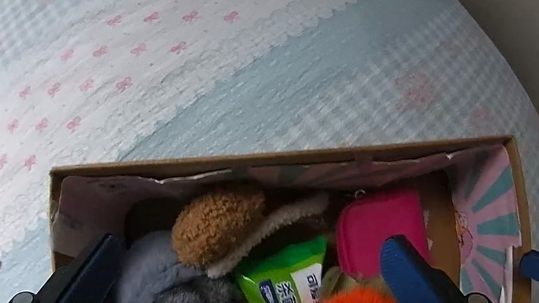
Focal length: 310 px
Figure out the length of the brown curly plush. About 0.066 m.
What does the brown curly plush measure across? Approximately 0.037 m.
What distance is the brown curly plush from the camera at? Estimated at 0.169 m.
